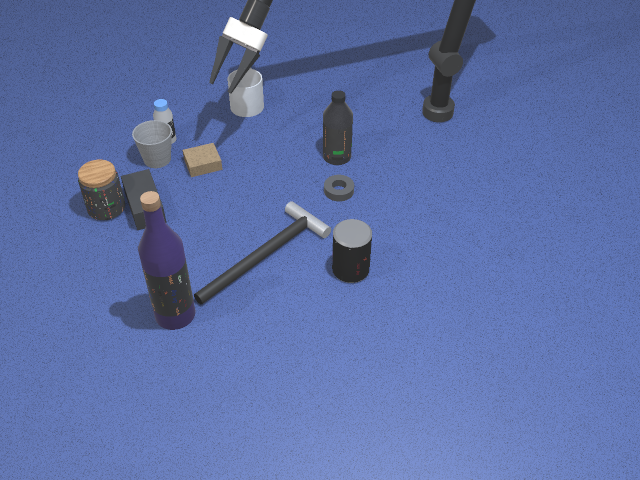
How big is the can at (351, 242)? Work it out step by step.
Real size: about 12.4 cm
Endpoints: (350, 282), (353, 219)
Size in pixels = sqrt((353 - 350)^2 + (282 - 219)^2) = 63 px
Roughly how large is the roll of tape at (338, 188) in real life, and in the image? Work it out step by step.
Real size: about 6.3 cm
Endpoints: (324, 188), (353, 188)
Size in pixels = 353 - 324 = 29 px
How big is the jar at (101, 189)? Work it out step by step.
Real size: about 12.6 cm
Endpoints: (92, 160), (110, 218)
Size in pixels = sqrt((110 - 92)^2 + (218 - 160)^2) = 61 px
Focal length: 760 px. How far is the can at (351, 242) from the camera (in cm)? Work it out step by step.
Distance from the camera = focal length * real size / size in pixels = 760 * 12.4 / 63 = 149.6 cm
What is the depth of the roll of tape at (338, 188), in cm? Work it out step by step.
Distance from the camera = focal length * real size / size in pixels = 760 * 6.3 / 29 = 165.1 cm
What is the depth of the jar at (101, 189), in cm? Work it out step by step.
Distance from the camera = focal length * real size / size in pixels = 760 * 12.6 / 61 = 157.0 cm
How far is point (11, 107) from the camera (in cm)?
186.6
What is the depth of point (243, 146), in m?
1.767
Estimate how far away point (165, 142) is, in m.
1.662
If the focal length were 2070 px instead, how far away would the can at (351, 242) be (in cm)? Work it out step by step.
Distance from the camera = focal length * real size / size in pixels = 2070 * 12.4 / 63 = 407.4 cm
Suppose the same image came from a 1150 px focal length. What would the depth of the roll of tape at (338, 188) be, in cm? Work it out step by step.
Distance from the camera = focal length * real size / size in pixels = 1150 * 6.3 / 29 = 249.8 cm
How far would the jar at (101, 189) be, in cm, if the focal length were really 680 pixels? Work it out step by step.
Distance from the camera = focal length * real size / size in pixels = 680 * 12.6 / 61 = 140.5 cm
